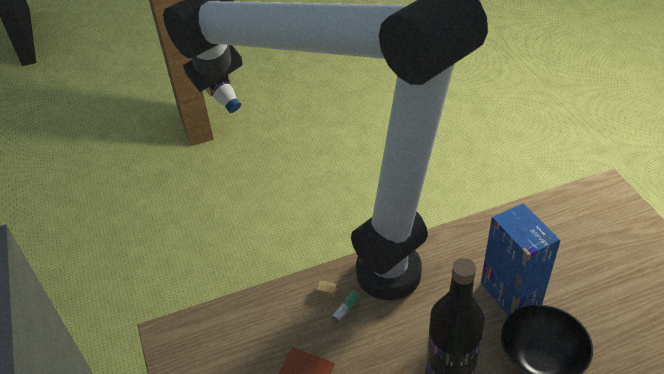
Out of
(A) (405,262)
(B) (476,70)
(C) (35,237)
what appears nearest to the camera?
(A) (405,262)

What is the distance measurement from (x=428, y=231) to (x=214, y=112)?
1457mm

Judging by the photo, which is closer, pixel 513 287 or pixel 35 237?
pixel 513 287

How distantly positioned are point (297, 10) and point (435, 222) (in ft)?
4.266

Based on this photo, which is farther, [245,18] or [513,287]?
[513,287]

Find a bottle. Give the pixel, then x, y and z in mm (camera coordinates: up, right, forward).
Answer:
(456,326), at (-189, 169, 944)

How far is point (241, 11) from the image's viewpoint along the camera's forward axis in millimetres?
1050

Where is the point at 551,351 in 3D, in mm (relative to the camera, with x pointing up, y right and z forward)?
(-270, 361, 1137)

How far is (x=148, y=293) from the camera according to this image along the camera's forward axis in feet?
6.644

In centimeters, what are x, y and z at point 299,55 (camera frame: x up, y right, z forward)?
(53.8, -13.5, 283.1)

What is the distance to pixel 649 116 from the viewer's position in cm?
245.8

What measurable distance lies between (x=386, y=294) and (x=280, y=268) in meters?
0.891

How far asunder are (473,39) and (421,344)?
55.4cm

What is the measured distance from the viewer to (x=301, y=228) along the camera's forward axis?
7.129 feet

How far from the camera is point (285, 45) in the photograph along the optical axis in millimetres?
1001

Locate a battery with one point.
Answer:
(345, 306)

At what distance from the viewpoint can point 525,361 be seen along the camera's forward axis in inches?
44.32

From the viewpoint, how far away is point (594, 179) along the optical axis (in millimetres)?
1409

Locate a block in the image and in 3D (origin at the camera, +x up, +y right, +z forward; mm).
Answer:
(326, 289), at (-183, -10, 1231)

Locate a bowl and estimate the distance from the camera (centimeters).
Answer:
(546,341), 115.0 centimeters

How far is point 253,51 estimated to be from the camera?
2.866 metres
